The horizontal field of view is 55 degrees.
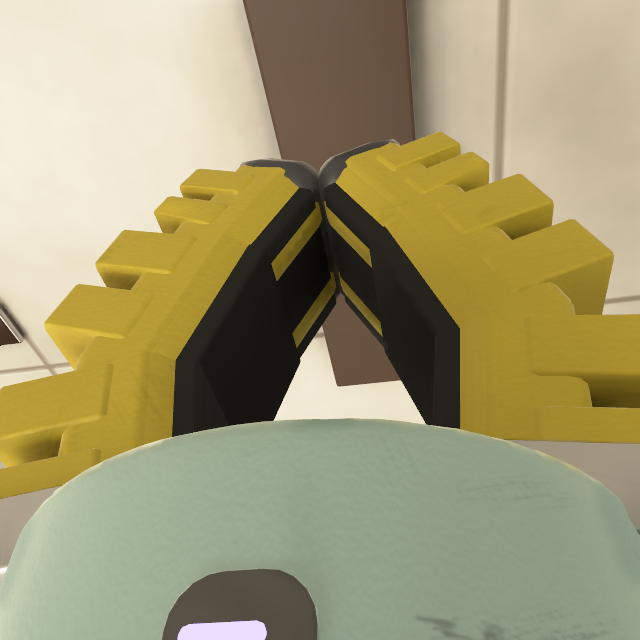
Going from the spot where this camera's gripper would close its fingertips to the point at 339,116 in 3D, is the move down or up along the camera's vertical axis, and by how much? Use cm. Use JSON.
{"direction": "up", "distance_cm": 7.2}

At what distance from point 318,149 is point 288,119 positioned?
0.019 metres

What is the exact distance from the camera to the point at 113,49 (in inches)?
10.52

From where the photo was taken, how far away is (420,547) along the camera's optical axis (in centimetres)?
4.0

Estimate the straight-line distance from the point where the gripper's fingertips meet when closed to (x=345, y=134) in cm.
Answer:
16.0

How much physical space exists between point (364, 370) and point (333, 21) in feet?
0.670

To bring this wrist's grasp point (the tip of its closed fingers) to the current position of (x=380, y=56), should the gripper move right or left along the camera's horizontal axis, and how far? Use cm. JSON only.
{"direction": "right", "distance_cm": 2.2}

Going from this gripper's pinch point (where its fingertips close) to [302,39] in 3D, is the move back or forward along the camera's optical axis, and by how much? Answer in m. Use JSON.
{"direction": "forward", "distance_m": 0.117}

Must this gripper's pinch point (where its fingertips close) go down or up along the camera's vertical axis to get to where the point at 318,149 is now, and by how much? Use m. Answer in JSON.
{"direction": "up", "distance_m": 0.061}

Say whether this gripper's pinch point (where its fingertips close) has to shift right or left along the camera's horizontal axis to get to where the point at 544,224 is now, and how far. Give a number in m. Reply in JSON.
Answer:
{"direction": "right", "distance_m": 0.031}

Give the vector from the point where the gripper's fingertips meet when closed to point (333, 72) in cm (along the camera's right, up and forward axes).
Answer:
(0.3, 8.5, 12.6)

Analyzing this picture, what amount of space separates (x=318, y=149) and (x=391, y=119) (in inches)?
1.34

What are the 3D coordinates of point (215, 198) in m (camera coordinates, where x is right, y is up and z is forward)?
(-0.018, 0.021, 0.107)

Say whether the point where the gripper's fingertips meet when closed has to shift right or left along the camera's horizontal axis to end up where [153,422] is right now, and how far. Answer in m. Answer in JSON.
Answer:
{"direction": "left", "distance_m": 0.022}

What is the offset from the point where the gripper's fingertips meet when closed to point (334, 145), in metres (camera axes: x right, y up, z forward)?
(0.004, 0.062, 0.149)

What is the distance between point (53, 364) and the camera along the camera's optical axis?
417mm

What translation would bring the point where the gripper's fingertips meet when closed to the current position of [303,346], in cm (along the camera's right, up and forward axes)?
(-0.5, -1.9, 0.0)

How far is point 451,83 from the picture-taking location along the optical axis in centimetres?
27.7

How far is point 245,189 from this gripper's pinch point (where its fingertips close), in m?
0.021

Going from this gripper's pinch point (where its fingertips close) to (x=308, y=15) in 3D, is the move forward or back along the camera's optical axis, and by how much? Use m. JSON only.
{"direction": "forward", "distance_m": 0.111}
